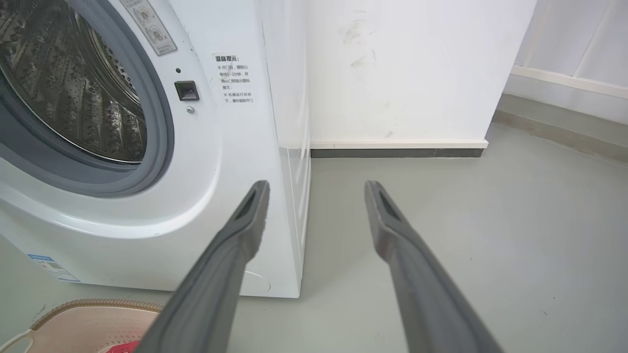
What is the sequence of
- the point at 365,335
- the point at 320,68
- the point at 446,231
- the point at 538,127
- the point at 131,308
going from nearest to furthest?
1. the point at 131,308
2. the point at 365,335
3. the point at 446,231
4. the point at 320,68
5. the point at 538,127

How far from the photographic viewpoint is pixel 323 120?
910 millimetres

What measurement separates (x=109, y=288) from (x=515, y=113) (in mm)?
1667

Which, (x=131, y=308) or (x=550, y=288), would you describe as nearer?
(x=131, y=308)

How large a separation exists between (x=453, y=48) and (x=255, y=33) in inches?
29.68

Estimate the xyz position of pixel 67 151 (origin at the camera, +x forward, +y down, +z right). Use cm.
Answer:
(42.4, -3.9, -44.3)

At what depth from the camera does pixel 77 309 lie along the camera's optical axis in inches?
16.10

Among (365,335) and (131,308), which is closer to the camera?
(131,308)

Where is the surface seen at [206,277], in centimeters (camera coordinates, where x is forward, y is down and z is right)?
(6.7, 2.9, -2.9)

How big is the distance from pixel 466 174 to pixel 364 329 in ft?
2.222

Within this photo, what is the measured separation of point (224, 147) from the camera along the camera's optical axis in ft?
0.959

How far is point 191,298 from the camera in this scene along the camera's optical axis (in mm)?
61

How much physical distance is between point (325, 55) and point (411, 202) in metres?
0.548

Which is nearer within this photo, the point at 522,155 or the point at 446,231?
the point at 446,231

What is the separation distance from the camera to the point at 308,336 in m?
0.491

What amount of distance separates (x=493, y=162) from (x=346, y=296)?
79.3cm

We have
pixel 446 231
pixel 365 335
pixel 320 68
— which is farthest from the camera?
pixel 320 68

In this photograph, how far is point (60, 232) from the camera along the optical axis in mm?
427

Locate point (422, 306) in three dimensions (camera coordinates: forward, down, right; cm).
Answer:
(6.2, 3.5, 2.9)

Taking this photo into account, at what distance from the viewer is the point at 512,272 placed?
0.574m

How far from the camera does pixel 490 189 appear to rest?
808 mm

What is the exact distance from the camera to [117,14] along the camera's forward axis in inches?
9.07

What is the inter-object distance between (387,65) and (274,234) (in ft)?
2.170
